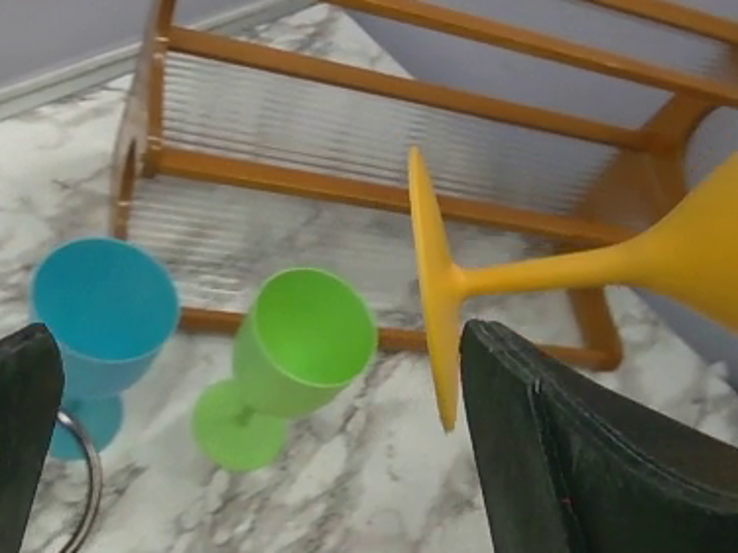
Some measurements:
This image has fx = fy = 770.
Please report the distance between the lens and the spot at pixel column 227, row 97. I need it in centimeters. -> 74.7cm
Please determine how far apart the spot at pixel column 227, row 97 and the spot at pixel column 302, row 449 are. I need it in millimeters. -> 351mm
